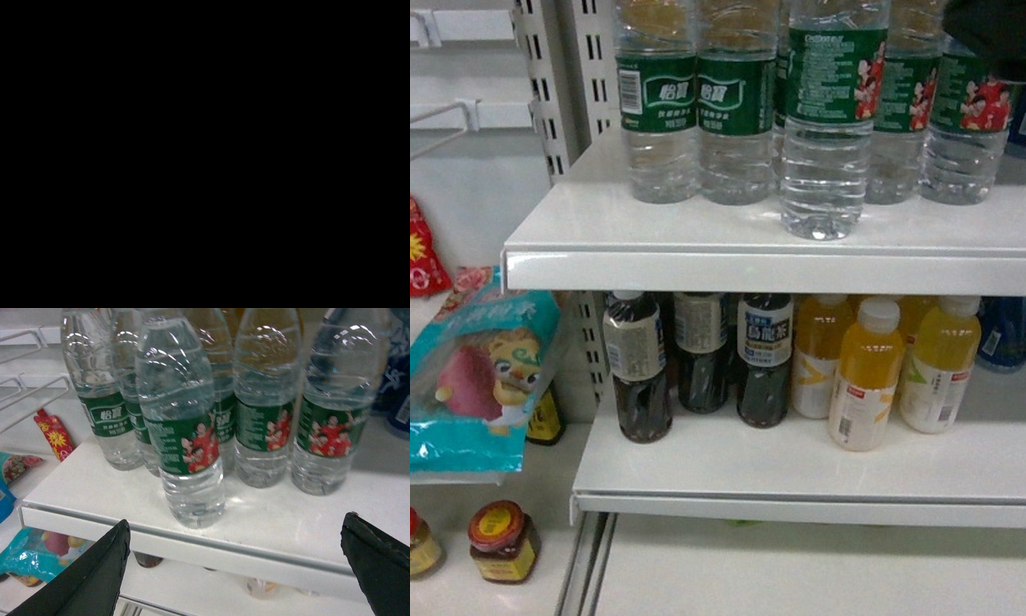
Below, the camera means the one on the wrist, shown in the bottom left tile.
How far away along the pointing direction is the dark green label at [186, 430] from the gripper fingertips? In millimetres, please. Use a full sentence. The along-axis distance from the fingertips to the dark green label at [186, 430] works out to 109 millimetres.
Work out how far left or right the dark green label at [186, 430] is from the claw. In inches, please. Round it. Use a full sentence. The side offset from the fingertips to the dark green label at [186, 430] works out to 1 inch left.
